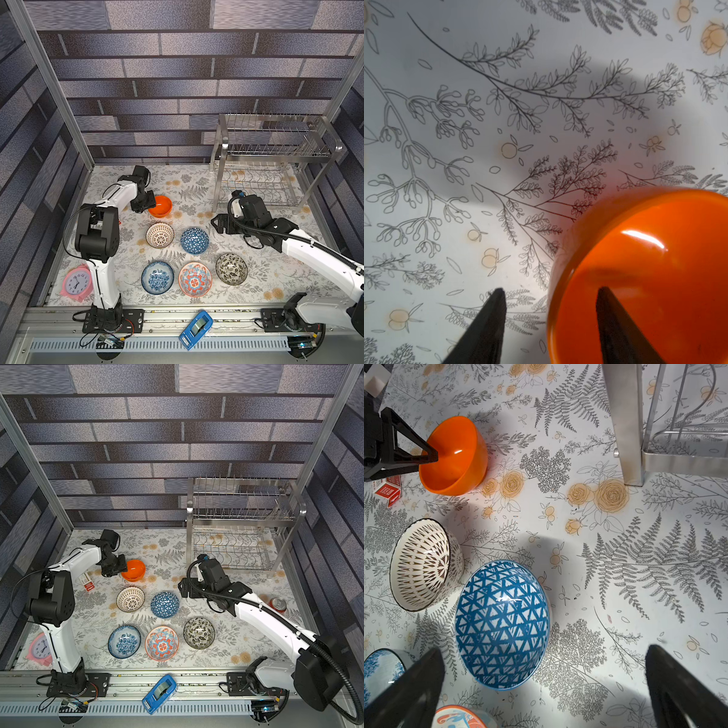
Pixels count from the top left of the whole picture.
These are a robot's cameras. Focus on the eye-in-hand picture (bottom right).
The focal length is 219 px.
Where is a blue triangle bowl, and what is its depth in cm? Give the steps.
Position in the image: (501, 624)
Edge pixels: (455, 623), (550, 626)
Apparent size = √((550 - 455)² + (626 - 623)²) = 95 px
Physical size ≈ 10.6 cm
Depth = focal length · physical size / apparent size = 219 · 10.6 / 95 = 24.4 cm
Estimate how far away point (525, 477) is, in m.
0.32
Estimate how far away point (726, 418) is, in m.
0.23
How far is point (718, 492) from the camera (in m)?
0.22
